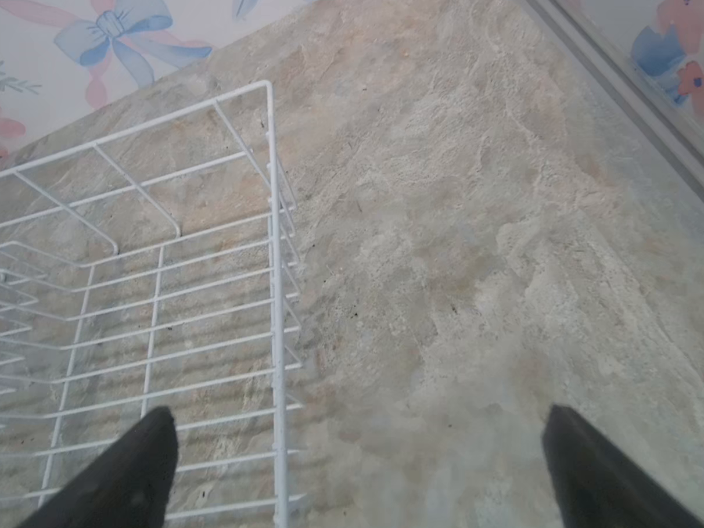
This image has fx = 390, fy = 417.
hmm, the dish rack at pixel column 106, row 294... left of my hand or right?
Left

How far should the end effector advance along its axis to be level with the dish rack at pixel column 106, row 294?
25.7 centimeters

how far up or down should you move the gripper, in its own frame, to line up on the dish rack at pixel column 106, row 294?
Down 16.5 centimeters

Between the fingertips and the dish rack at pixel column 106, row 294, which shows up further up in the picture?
The dish rack at pixel column 106, row 294

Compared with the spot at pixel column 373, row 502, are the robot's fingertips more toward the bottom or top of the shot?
Top

